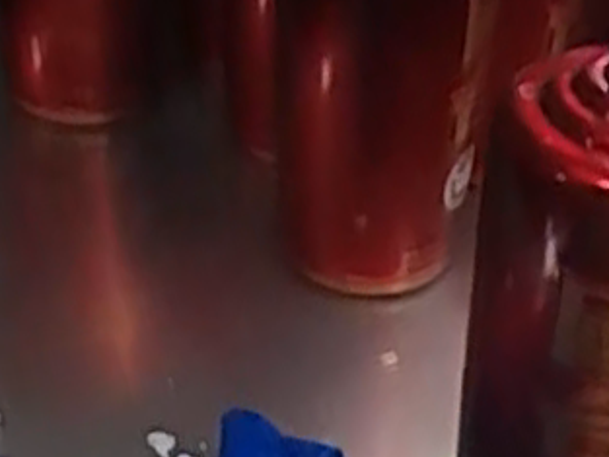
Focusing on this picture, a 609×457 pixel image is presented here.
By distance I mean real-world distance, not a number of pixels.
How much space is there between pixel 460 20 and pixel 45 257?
0.750ft

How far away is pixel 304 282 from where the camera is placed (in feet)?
1.86

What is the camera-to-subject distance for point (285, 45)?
0.54 m

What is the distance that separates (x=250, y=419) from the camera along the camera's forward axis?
470 millimetres

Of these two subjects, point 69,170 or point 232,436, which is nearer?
point 232,436

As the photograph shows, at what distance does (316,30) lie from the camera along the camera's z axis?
0.52m

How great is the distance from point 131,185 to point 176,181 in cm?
2.1

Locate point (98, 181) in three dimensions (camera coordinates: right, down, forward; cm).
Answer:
(-9.4, -2.1, 62.7)

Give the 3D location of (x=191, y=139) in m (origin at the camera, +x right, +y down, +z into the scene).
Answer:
(-0.052, -0.041, 0.630)

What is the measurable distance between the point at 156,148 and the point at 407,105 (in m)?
0.17

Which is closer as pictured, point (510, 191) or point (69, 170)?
point (510, 191)

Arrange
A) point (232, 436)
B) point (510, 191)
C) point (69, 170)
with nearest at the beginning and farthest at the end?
point (510, 191), point (232, 436), point (69, 170)

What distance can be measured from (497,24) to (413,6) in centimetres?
4.5

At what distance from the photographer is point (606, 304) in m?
0.34

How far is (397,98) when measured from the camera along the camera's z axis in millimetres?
501

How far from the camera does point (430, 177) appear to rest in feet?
1.72

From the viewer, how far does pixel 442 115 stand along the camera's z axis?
0.50 meters

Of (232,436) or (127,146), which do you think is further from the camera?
(127,146)

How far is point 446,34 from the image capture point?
0.47 meters

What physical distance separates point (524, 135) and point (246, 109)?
268 millimetres

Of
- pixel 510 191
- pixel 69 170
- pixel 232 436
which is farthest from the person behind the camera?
pixel 69 170

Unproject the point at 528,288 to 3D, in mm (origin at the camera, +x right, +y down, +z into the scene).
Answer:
(63, 17, 376)

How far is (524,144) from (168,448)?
0.19 m
